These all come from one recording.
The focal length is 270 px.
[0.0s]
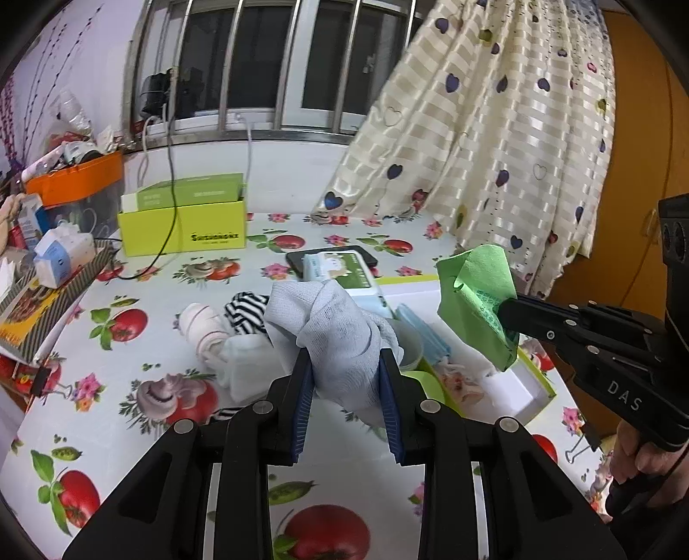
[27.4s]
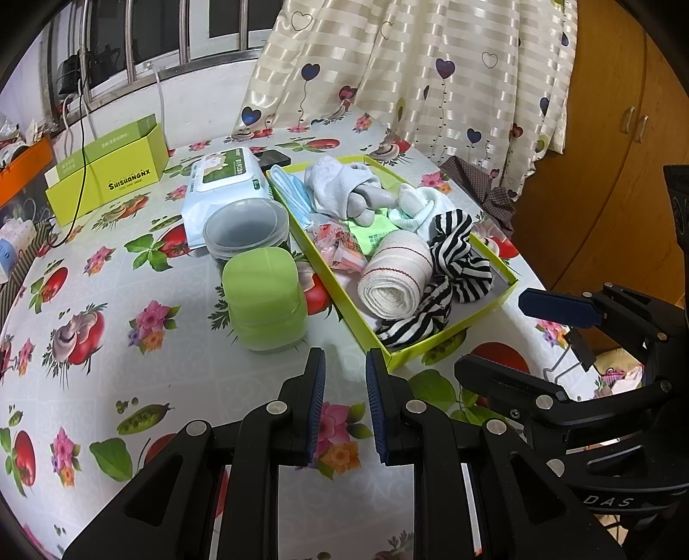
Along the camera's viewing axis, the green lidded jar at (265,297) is 146 millimetres out.
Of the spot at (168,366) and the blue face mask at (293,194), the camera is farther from the blue face mask at (293,194).
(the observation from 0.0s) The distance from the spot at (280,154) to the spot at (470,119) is 478 millimetres.
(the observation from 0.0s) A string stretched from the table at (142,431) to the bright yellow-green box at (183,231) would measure 367 millimetres.
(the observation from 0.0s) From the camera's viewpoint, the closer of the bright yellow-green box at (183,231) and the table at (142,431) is the table.
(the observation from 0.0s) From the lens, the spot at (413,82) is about 465 millimetres away.
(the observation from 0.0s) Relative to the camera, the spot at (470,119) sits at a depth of 501 millimetres.
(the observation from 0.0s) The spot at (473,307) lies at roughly 147 millimetres from the camera.
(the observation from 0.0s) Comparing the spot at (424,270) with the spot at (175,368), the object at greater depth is the spot at (424,270).
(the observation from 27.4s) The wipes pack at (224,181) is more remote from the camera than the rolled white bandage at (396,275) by 61 millimetres.
